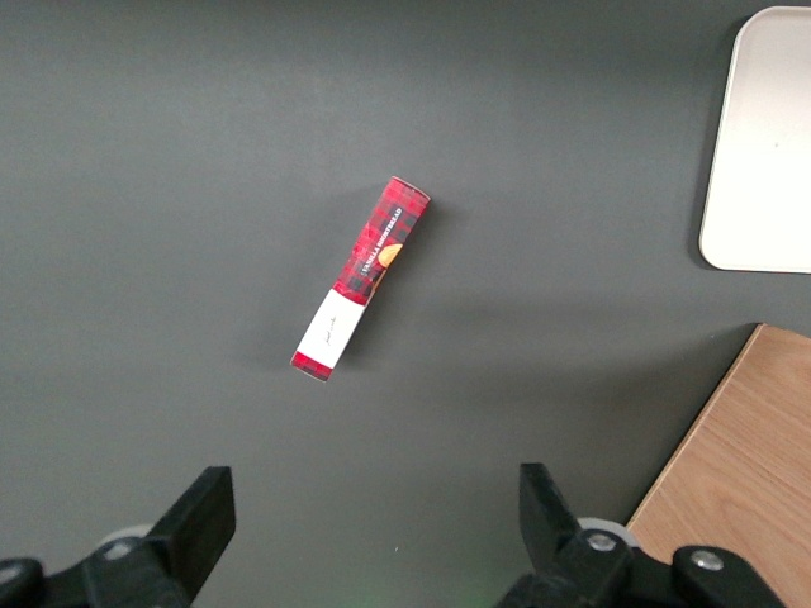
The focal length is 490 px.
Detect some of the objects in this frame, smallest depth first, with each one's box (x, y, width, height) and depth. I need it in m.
- red plaid box: [291, 177, 139, 204]; 0.466 m
- white plastic tray: [699, 6, 112, 266]; 0.549 m

